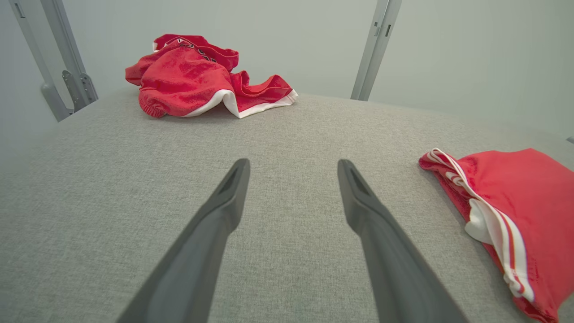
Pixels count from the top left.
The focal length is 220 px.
**Question:** Estimate the distance that separates the point at (378, 12) and the point at (107, 111). [centimeters]
**Answer:** 74.9 centimetres.

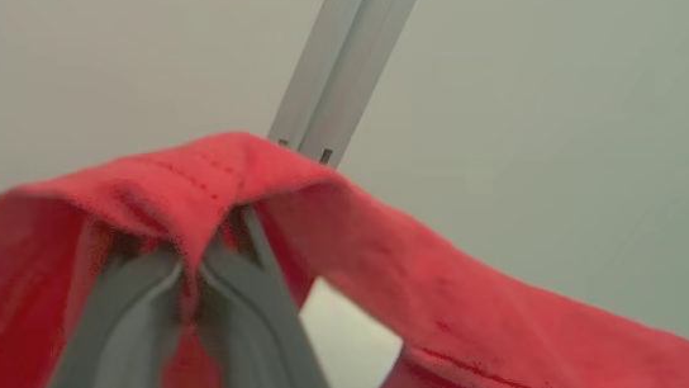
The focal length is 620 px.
**Question:** Estimate the distance that separates the point at (123, 57) and the point at (357, 53). [centimeters]
**Answer:** 17.6 centimetres.

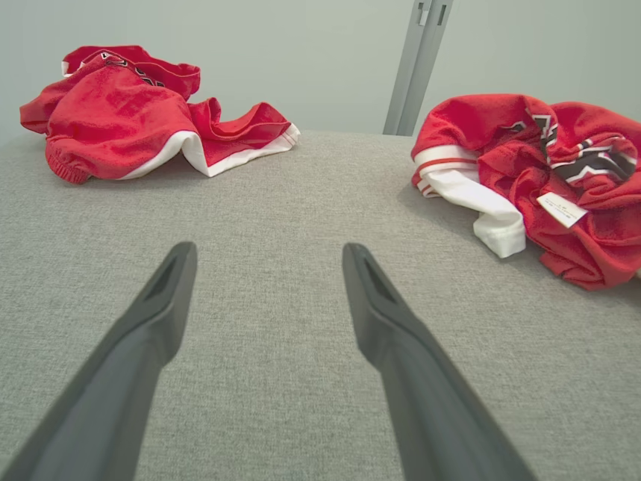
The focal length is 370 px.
**Question:** Estimate the distance that separates the point at (429, 406) and the point at (448, 392). [centimeters]
**Answer:** 0.4 centimetres.

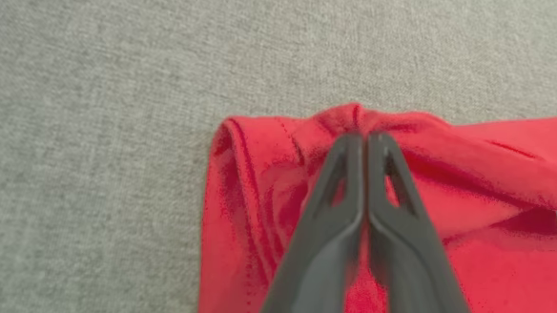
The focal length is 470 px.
**Question:** Estimate the distance that separates the point at (36, 230) and the point at (237, 2). [centimeters]
**Answer:** 9.7 centimetres.

